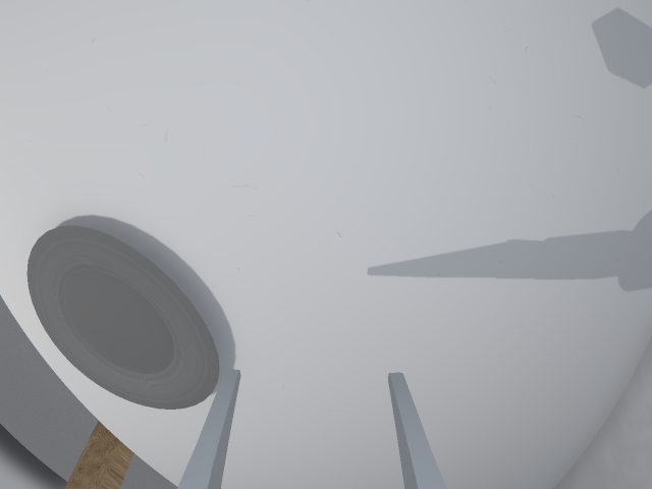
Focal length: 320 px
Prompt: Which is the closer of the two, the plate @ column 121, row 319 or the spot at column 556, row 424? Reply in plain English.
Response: Of the plate @ column 121, row 319 and the spot at column 556, row 424, the lower depth value goes to the plate @ column 121, row 319.

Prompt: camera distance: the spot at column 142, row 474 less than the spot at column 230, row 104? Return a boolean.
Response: False

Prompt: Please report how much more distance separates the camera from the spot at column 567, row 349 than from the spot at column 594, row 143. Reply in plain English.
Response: Taking the spot at column 594, row 143 as the reference, the spot at column 567, row 349 is farther away by 87 mm.

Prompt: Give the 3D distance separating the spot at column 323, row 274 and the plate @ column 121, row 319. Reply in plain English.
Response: The straight-line distance between the spot at column 323, row 274 and the plate @ column 121, row 319 is 178 mm.

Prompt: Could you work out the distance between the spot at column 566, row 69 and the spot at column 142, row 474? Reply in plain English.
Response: The Euclidean distance from the spot at column 566, row 69 to the spot at column 142, row 474 measures 3055 mm.

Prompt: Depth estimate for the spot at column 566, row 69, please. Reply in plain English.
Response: The spot at column 566, row 69 appears at a camera distance of 142 mm.

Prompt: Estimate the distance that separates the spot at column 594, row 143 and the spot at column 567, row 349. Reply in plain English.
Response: As the crow flies, the spot at column 594, row 143 to the spot at column 567, row 349 is 205 mm.

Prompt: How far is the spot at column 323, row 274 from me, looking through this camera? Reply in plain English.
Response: Relative to the camera, the spot at column 323, row 274 sits at a depth of 210 mm.

